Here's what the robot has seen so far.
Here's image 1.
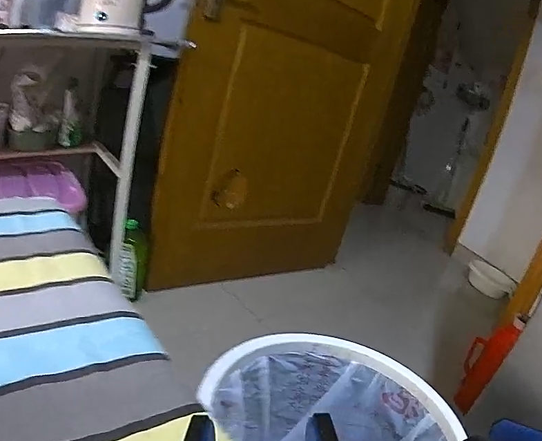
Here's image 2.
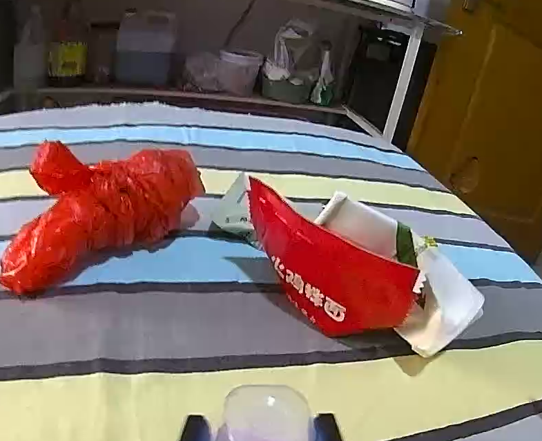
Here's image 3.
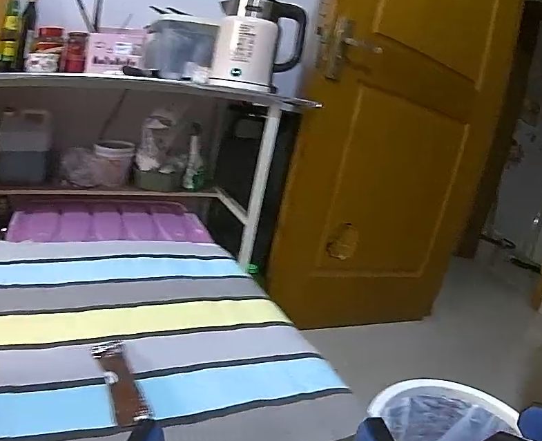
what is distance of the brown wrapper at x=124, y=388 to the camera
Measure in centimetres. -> 27 centimetres
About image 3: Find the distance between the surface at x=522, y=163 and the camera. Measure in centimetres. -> 293 centimetres
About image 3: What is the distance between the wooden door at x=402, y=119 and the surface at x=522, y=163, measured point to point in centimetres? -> 231 centimetres
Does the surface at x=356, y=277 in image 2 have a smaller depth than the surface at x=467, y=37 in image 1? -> Yes
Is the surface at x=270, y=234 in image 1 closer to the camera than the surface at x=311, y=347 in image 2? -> No
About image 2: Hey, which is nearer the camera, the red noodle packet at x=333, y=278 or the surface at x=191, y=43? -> The red noodle packet at x=333, y=278
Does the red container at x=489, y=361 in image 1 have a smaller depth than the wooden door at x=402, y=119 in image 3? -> Yes
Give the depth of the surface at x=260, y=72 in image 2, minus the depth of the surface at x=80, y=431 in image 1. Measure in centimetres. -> 101 centimetres
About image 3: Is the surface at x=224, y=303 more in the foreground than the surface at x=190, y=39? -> Yes
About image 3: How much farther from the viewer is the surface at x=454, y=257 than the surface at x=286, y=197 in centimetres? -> 154 centimetres
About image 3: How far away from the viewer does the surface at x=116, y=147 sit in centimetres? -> 118 centimetres
